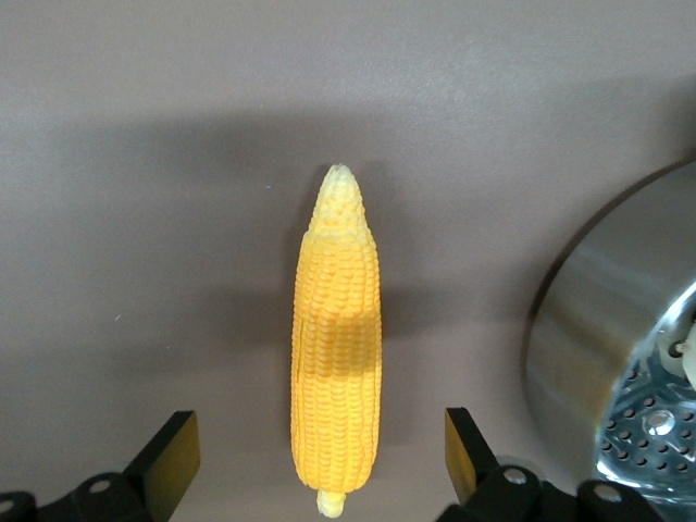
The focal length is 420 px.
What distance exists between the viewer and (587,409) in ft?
0.599

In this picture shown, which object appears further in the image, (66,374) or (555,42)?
(66,374)

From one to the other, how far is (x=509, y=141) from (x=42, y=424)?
0.330 metres

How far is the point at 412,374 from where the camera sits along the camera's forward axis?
25.8 centimetres

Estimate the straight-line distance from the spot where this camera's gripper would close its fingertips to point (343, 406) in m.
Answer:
0.052

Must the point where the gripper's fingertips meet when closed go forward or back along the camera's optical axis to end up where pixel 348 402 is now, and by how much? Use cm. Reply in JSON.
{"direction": "forward", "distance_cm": 5.0}

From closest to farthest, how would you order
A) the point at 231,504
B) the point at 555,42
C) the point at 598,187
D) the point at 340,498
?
the point at 555,42
the point at 598,187
the point at 340,498
the point at 231,504

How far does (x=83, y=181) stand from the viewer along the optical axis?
0.221 meters

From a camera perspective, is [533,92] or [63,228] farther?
[63,228]

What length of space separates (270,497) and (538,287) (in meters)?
0.225

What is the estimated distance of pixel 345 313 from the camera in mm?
203

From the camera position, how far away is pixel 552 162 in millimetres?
220

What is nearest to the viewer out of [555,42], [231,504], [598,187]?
[555,42]

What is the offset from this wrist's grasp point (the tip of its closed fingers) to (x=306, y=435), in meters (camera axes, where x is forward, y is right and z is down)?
(0.059, -0.013, 0.032)

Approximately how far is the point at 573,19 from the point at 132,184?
0.236m

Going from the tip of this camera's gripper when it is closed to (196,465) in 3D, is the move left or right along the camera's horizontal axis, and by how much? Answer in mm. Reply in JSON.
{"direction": "left", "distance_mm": 44}

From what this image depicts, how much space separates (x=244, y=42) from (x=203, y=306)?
0.466 ft

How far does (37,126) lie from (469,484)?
0.253 m

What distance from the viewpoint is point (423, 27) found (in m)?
0.200

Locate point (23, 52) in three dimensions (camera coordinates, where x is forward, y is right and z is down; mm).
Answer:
(202, -158, -102)

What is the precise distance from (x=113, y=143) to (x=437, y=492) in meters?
0.294

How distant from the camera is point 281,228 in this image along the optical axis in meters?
0.231

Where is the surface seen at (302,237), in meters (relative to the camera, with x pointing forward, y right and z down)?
(0.232, -0.026, -0.014)

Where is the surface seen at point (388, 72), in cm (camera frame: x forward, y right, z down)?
(20.6, 1.9, -9.4)

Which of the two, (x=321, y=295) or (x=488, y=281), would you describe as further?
(x=488, y=281)

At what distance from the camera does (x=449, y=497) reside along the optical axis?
289 mm

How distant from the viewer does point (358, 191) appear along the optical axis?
0.212 m
